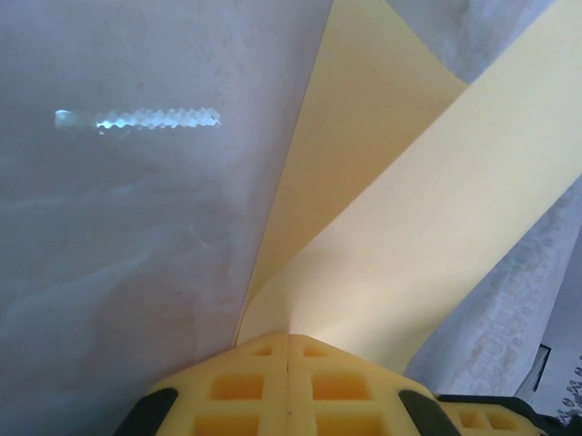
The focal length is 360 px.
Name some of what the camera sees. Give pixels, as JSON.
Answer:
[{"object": "sheet", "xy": [409, 227]}]

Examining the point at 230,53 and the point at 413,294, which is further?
the point at 413,294

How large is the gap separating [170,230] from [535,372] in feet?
2.191

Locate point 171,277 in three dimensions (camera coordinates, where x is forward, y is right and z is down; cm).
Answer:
(6.6, -2.1, 1.0)

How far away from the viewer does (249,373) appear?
0.070 meters

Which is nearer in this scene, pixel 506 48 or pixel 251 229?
pixel 251 229

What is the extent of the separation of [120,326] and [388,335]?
0.104 metres

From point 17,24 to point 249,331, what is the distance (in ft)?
0.228

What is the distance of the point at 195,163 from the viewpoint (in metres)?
0.063

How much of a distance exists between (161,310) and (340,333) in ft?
0.208

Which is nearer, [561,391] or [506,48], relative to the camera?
[506,48]

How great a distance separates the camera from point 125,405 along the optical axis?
0.222ft

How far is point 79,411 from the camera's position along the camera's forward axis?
0.203 ft

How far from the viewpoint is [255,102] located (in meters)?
0.067

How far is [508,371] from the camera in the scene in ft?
1.170

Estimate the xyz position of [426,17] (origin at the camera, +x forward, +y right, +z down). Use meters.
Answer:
(0.095, 0.038, -0.055)

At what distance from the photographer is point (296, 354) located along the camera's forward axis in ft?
0.254

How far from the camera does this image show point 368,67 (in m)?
0.083
